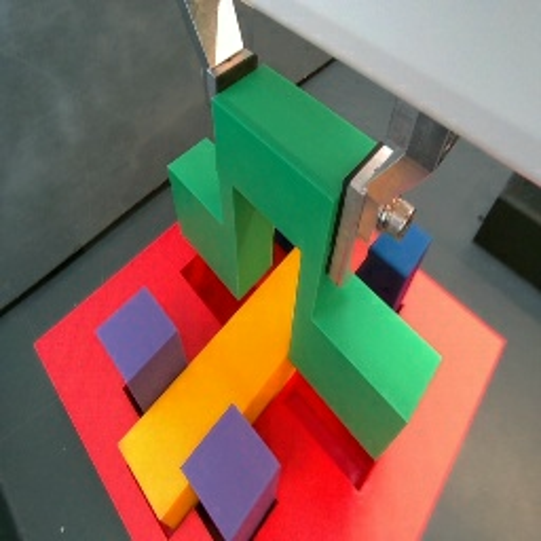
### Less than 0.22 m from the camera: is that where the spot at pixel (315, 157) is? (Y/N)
Y

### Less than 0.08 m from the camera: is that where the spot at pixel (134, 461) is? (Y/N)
N

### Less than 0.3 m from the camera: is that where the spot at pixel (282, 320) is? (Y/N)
Y

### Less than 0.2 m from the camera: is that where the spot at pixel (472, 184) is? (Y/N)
N

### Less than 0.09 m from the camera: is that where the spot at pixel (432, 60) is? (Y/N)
Y

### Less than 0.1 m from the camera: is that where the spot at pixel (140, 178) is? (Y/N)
N

